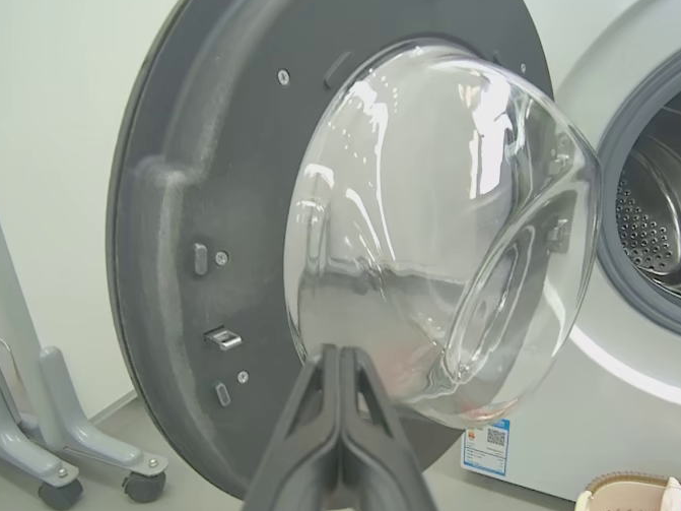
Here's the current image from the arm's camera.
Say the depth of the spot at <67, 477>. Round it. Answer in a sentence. The distance from the camera to the spot at <67, 477> is 70 centimetres.
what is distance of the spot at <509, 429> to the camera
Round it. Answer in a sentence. Measured from the camera, the spot at <509, 429> is 68 centimetres away.
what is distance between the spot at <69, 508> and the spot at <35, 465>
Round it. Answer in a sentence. The spot at <35, 465> lies at a distance from the spot at <69, 508> of about 10 centimetres.
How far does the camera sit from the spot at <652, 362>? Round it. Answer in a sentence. From the lens, the spot at <652, 362> is about 57 centimetres away.
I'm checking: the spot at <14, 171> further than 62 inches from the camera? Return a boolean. False
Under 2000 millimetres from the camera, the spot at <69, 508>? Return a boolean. True
